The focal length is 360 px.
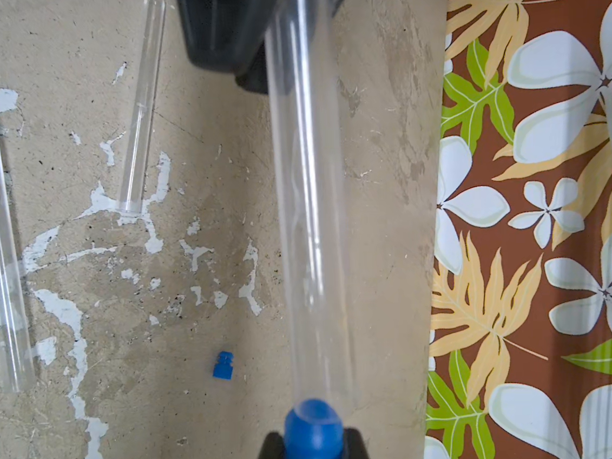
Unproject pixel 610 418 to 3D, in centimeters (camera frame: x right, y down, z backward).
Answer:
(40.6, 23.6, -47.5)

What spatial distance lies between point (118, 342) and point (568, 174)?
60.2 centimetres

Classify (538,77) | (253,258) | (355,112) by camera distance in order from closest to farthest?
1. (253,258)
2. (355,112)
3. (538,77)

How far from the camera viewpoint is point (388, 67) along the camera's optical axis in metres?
0.51

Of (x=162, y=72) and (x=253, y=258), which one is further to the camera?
(x=253, y=258)

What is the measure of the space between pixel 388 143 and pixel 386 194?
6.5 centimetres

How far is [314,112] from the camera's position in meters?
0.07

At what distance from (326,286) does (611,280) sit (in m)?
0.58

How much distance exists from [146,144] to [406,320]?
435 millimetres

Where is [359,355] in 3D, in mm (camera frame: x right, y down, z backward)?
(69, 153, -467)

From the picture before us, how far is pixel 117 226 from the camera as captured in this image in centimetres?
25.7

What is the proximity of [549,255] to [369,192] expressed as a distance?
29.6 cm

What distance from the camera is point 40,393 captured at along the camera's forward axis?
0.735 ft

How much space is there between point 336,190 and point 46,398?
0.824ft

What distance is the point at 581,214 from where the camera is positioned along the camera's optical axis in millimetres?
517

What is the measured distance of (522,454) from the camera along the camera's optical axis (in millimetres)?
538

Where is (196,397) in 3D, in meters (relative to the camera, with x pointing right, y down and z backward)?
(-0.092, 0.132, -0.300)

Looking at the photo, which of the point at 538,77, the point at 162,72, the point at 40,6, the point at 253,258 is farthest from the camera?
the point at 538,77

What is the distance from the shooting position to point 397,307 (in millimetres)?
536

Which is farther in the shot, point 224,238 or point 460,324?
point 460,324

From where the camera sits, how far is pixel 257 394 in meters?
0.35

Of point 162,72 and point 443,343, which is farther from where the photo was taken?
point 443,343

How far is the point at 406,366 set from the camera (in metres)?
0.56
